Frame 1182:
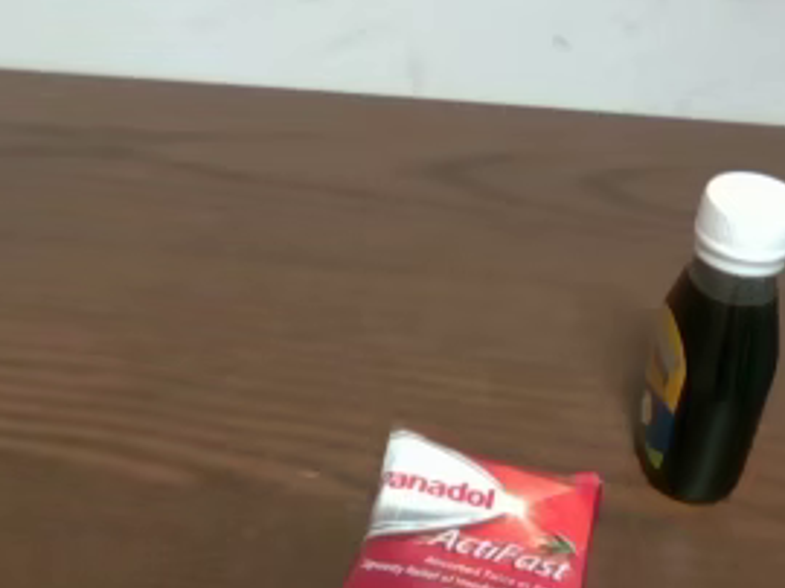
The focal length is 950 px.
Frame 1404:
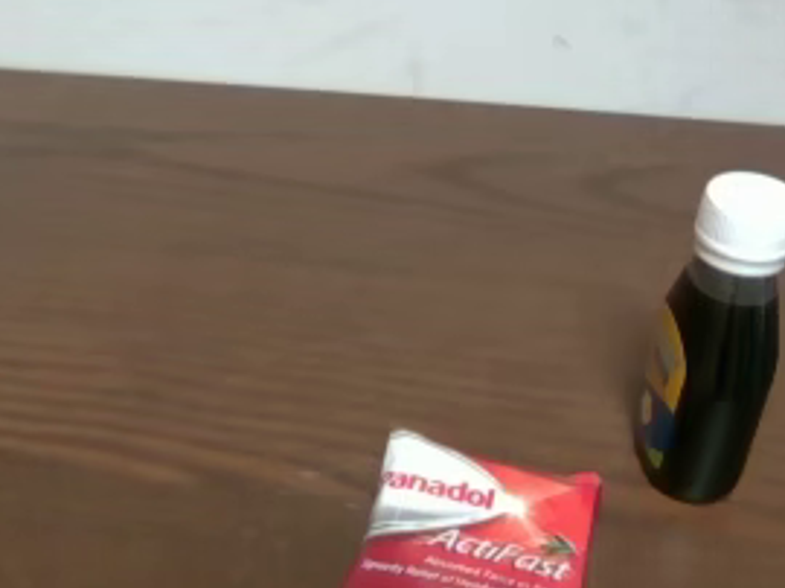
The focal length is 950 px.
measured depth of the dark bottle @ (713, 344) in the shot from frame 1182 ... 29 cm.
